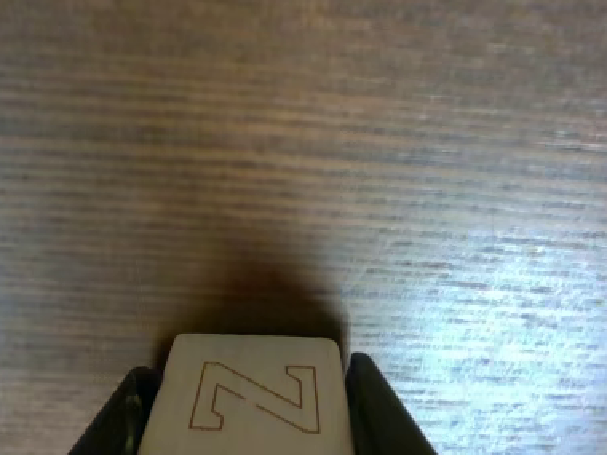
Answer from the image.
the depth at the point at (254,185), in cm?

8.6 centimetres

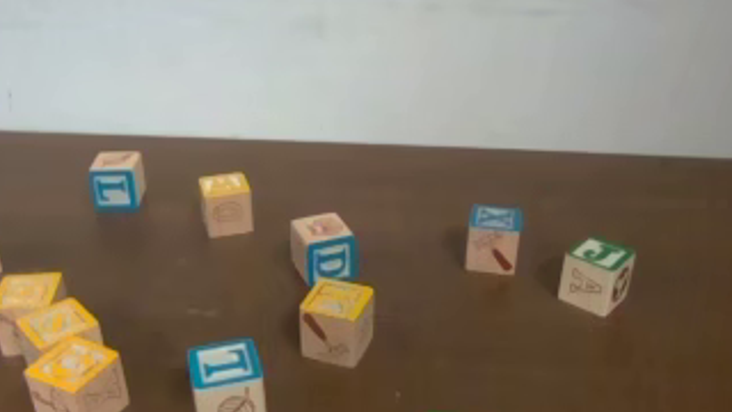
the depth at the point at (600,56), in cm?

59.9 centimetres

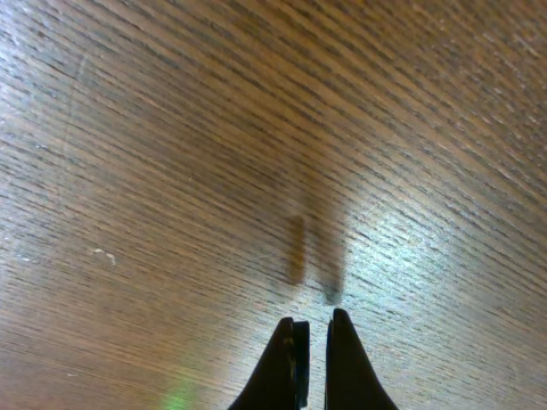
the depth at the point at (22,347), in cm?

12.7 centimetres

